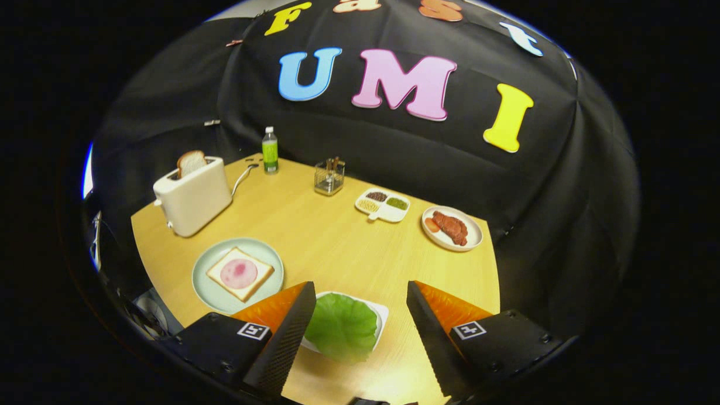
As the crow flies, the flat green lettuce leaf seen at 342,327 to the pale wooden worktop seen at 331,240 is 9.8 inches.
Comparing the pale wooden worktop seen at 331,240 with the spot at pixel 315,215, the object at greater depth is the spot at pixel 315,215.
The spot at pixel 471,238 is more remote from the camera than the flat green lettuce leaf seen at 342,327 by 8.9 inches.
